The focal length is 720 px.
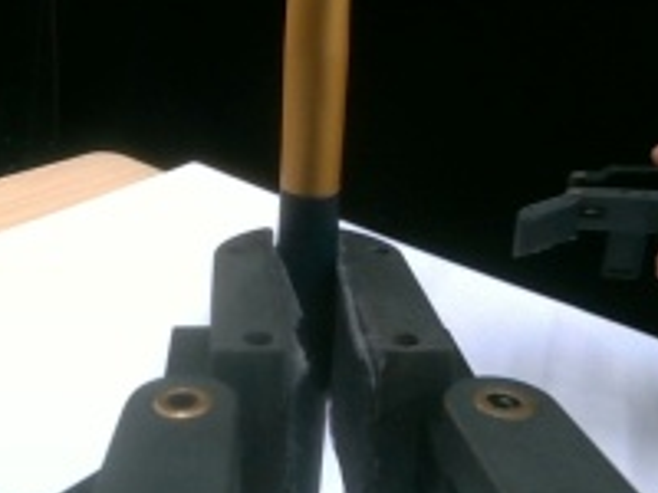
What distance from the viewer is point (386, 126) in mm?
1215

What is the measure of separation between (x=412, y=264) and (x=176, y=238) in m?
0.186

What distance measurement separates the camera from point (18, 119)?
147.8cm

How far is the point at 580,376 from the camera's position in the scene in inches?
18.82

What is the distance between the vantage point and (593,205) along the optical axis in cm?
39.4

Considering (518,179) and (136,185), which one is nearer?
(136,185)

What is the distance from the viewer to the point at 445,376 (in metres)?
0.077

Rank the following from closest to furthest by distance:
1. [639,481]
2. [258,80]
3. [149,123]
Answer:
[639,481]
[258,80]
[149,123]

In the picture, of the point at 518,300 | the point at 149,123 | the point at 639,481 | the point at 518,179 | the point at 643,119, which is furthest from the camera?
the point at 149,123

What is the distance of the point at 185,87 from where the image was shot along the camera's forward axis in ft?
4.739

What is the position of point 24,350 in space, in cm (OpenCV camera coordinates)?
(-15.8, 5.4, 35.2)

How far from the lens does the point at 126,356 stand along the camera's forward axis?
37.0 centimetres

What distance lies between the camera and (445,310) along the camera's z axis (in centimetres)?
51.4

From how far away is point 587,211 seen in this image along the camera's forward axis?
39.6 centimetres

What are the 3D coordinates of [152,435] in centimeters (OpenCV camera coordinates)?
(-1.6, 1.7, 6.3)

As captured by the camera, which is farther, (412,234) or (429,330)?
(412,234)

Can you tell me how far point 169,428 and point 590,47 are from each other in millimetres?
1102

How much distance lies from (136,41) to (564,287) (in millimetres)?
978

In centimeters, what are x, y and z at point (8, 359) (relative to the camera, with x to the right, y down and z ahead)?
(-16.2, 5.7, 34.1)

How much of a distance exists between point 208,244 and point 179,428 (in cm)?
45.6

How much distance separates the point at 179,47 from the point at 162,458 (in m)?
1.463
